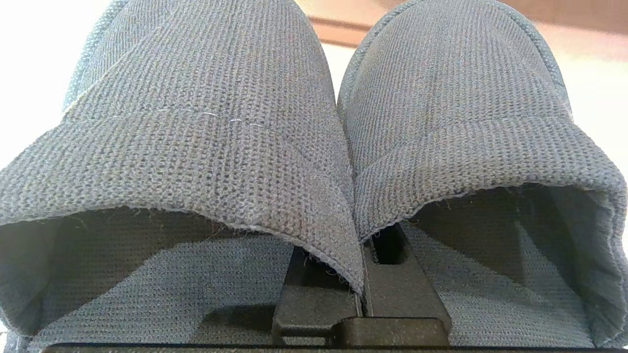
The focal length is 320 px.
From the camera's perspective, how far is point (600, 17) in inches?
28.60

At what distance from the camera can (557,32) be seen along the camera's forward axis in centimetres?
71.7

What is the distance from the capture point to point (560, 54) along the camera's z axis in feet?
2.335

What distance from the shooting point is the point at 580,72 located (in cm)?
71.0

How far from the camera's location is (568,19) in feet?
2.371

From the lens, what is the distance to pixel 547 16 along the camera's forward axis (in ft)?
2.370

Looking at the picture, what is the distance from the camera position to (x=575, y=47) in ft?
2.344

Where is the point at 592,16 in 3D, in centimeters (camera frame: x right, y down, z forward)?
(64.5, -37.0, 72.6)

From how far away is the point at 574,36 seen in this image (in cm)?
71.8

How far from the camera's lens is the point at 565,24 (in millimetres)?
721
